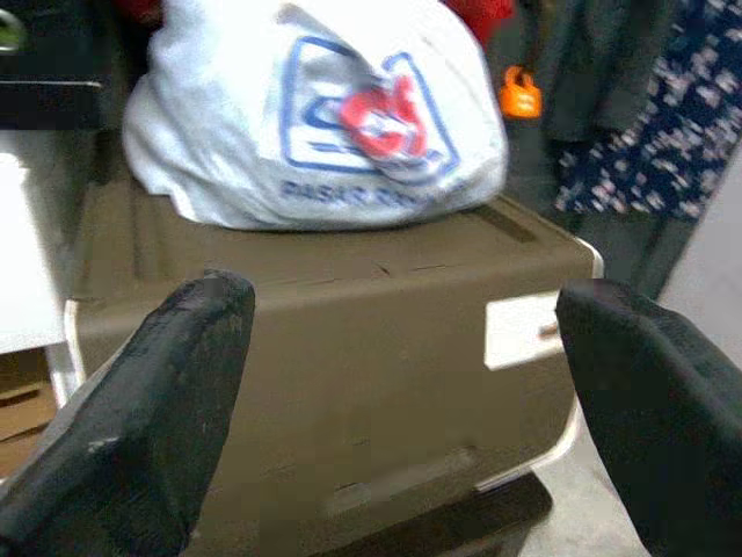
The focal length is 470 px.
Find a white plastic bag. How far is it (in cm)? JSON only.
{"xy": [312, 115], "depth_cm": 36.1}
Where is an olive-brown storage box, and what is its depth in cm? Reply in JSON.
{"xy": [347, 382], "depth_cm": 32.3}
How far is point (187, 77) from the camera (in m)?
0.345
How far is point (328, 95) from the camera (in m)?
0.356
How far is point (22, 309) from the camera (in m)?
0.383
